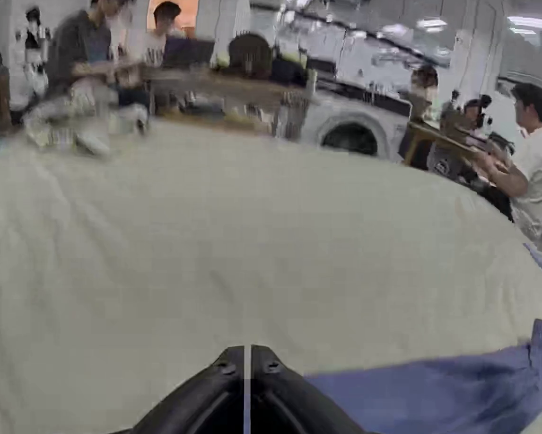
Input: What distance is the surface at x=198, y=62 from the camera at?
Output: about 136.9 centimetres
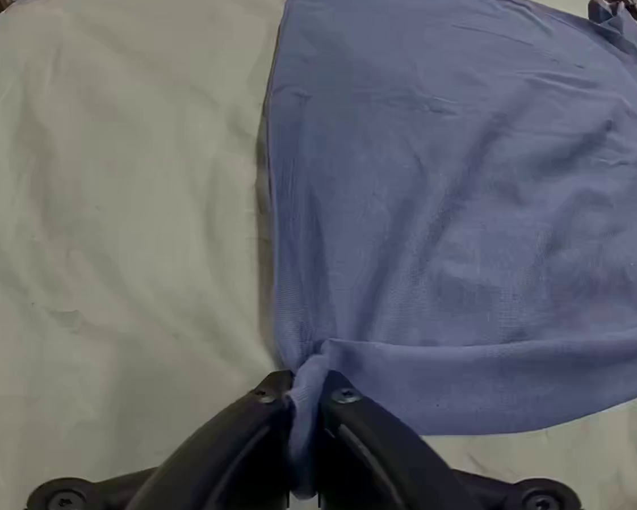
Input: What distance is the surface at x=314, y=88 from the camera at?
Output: about 17.9 centimetres
